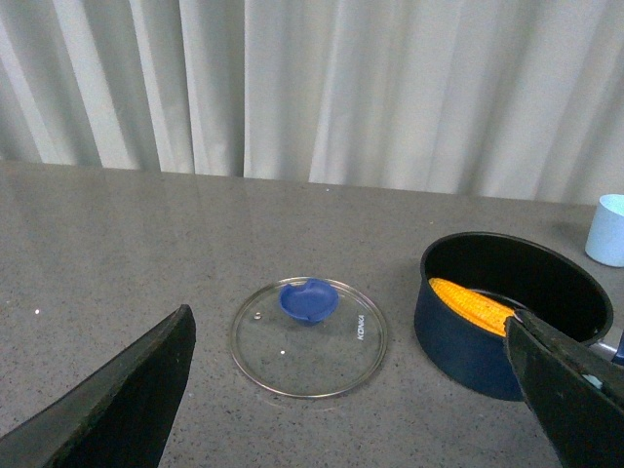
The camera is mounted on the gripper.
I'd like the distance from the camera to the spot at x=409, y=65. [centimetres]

62.1 centimetres.

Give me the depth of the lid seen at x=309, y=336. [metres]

0.422 metres.

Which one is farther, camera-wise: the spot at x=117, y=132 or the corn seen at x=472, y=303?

The spot at x=117, y=132.

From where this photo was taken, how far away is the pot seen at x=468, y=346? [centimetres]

34.3 centimetres.

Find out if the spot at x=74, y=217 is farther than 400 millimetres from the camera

Yes.

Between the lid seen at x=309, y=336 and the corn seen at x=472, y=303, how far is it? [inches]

6.7 inches.

